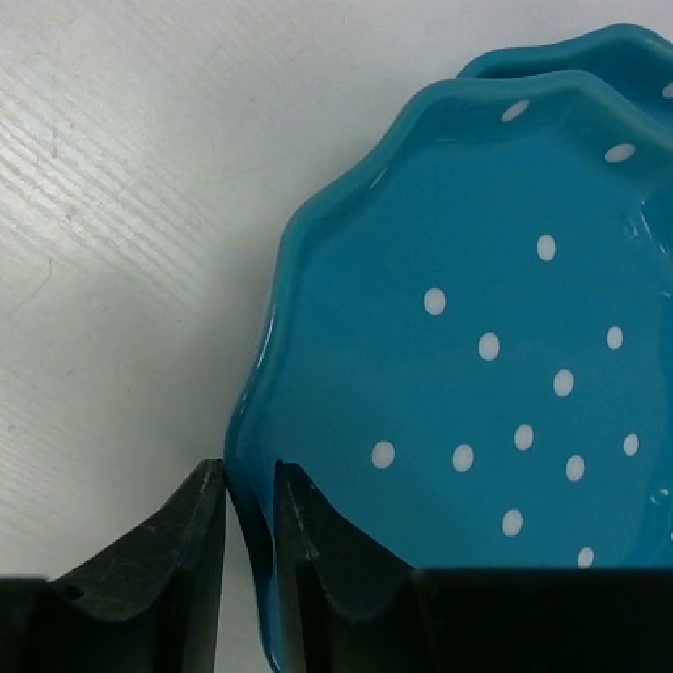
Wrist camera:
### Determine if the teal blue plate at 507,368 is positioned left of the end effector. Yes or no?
no

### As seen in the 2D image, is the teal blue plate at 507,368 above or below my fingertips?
The teal blue plate at 507,368 appears above the fingertips in the 2D image.

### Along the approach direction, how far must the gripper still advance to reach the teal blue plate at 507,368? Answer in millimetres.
Still 42 millimetres.

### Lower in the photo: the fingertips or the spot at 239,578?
The spot at 239,578 is lower in the photo.

